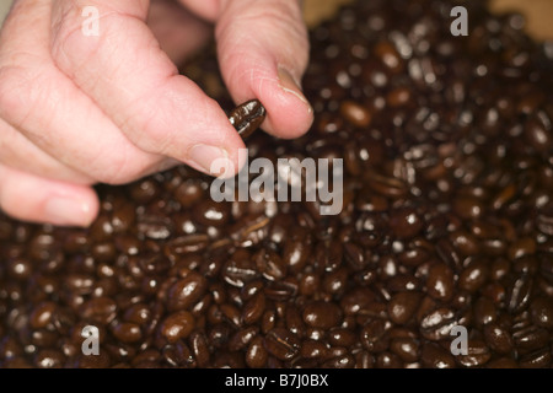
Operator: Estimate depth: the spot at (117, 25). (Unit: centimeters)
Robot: Approximately 18.9cm.
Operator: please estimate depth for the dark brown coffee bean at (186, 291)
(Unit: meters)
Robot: Approximately 0.204m.
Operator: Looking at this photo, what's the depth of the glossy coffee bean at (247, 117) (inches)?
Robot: Approximately 7.8in.
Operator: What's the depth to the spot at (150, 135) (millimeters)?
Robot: Approximately 193mm.
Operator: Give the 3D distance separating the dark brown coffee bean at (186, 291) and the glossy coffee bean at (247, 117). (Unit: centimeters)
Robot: Approximately 4.7cm.
